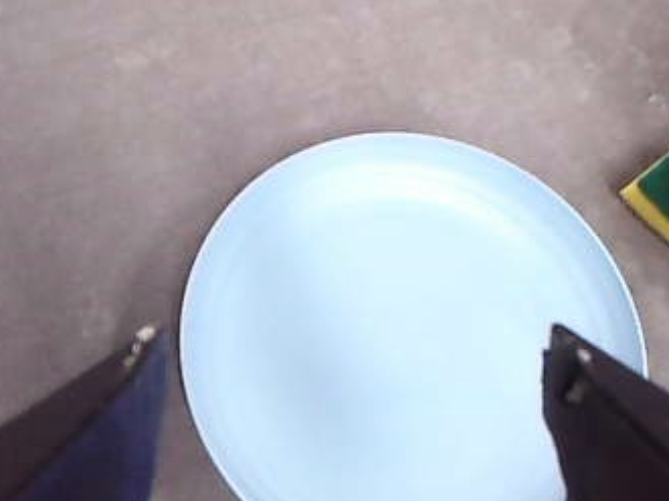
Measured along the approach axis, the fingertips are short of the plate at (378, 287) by 26.2 cm.
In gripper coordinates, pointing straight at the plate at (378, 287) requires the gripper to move down.
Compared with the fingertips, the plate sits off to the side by 1.0 cm right.
